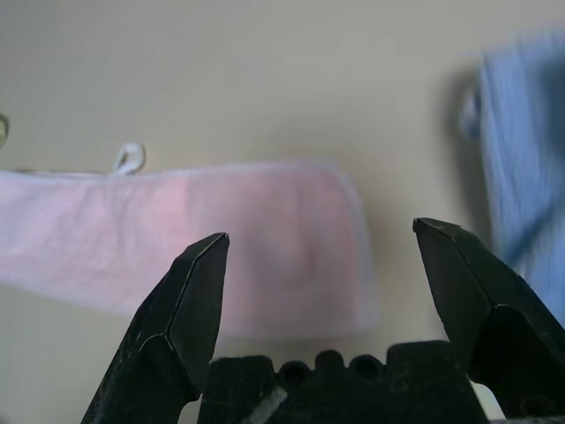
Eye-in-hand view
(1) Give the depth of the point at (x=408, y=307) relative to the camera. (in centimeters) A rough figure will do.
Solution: 18 cm
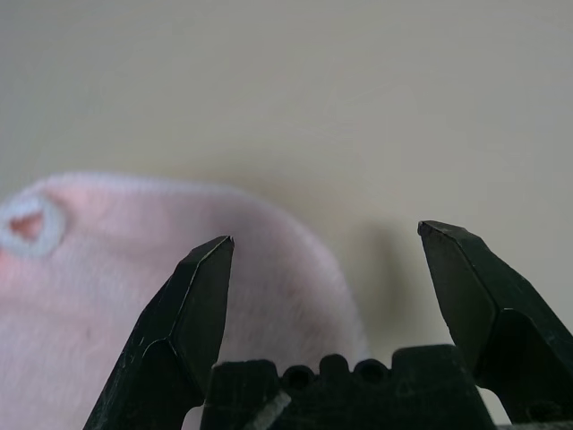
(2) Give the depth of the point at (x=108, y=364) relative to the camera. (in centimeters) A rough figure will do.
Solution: 15 cm
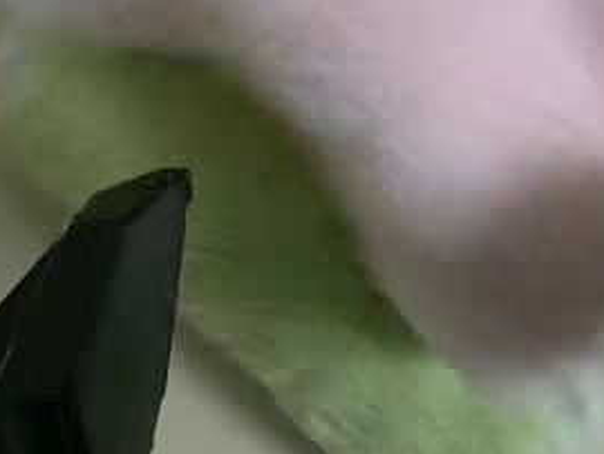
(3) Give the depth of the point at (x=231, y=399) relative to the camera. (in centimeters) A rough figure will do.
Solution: 19 cm
